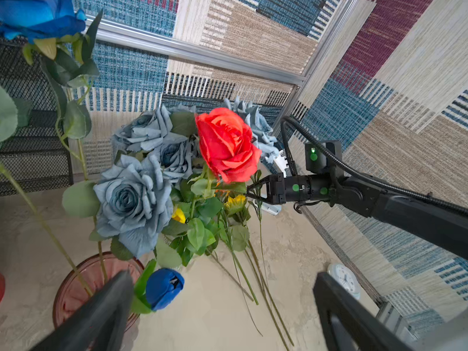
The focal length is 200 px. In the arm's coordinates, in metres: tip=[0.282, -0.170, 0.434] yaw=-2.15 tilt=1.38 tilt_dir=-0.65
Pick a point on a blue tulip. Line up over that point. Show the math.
Blue tulip: pixel (165, 283)
Where the gripper would land: below the picture
Gap right in the picture ~ -0.024 m
Gap up in the picture ~ 0.042 m
Picture right, in the arm's axes = (cos(yaw), sin(yaw)) = (cos(-2.15), sin(-2.15)) = (-0.547, -0.837)
Picture up, in the arm's axes = (-sin(yaw), cos(yaw)) = (0.837, -0.547)
Move = gap right * picture right + gap up * picture up = -0.024 * (-0.547, -0.837) + 0.042 * (0.837, -0.547) = (0.048, -0.003) m
Goal = tip + move = (0.282, -0.170) + (0.048, -0.003) = (0.330, -0.173) m
Distance to move = sqrt(0.048**2 + (-0.003)**2) = 0.048 m
Lined up before moving (within 0.02 m)? 0.048 >= 0.02, so no
